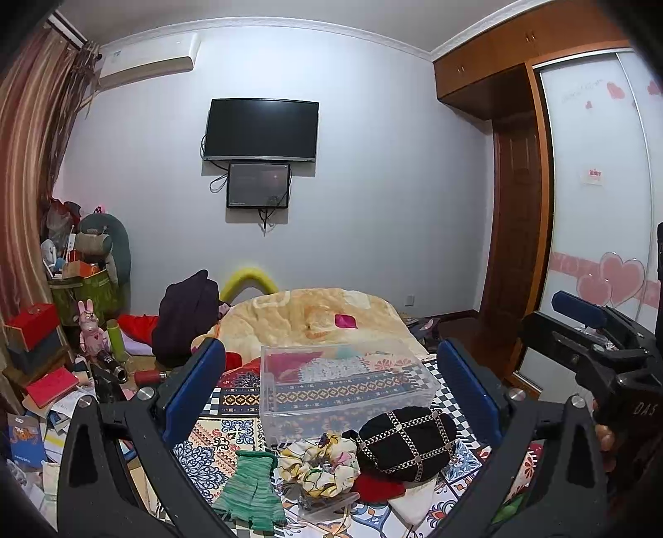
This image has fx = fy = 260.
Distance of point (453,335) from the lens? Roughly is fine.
201 centimeters.

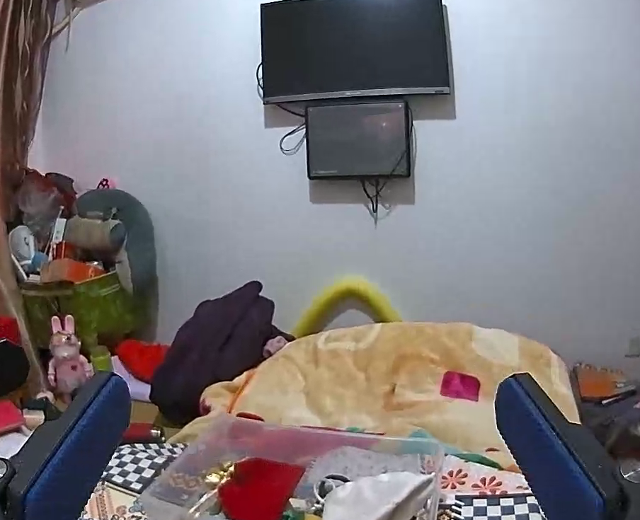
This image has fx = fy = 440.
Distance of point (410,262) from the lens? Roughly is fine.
170 centimeters.

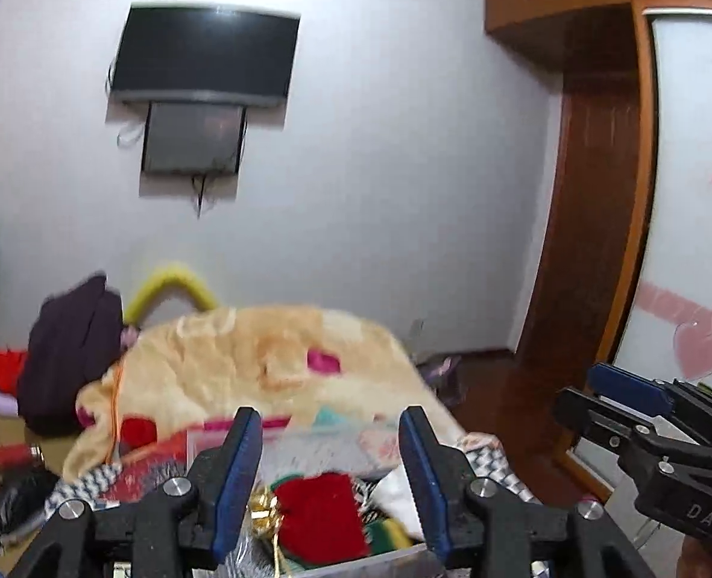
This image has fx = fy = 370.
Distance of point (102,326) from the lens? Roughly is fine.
74 centimeters.

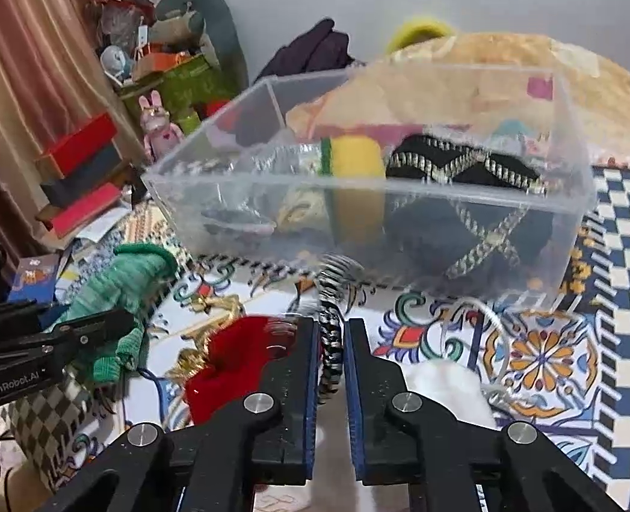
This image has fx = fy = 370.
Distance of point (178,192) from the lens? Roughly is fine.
22 centimeters.

